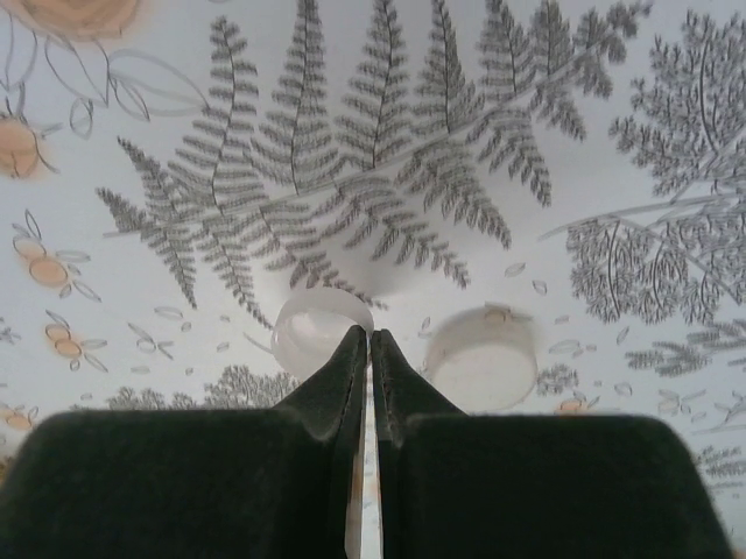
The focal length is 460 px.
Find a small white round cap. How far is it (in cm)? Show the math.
Location: (317, 330)
Edges: (273, 354), (357, 297)
Size in the image = √((357 − 273)² + (354 − 297)²) = 102 px
Physical size ≈ 3.2 cm
Distance = focal length × physical size / size in the image = 460 × 3.2 / 102 = 14.4 cm
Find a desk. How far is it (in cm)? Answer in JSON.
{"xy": [128, 370], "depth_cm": 18.4}
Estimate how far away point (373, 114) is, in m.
0.124
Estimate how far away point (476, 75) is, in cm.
11.8
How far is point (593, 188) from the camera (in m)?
0.136
